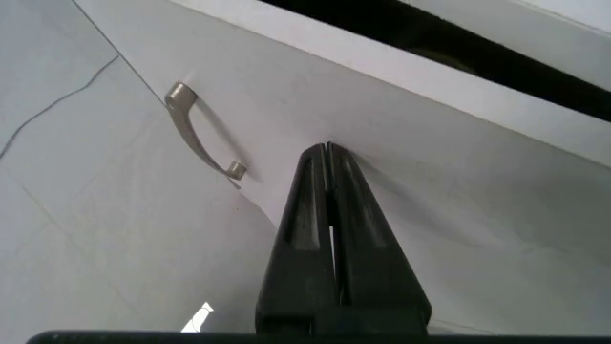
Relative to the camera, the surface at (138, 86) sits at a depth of 108.5 centimeters.
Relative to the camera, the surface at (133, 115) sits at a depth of 104.1 centimeters.
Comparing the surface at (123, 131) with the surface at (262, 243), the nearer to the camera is the surface at (262, 243).
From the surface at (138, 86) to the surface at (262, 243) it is 71.4 centimeters.
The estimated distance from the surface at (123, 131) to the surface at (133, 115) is 6.4 centimeters.
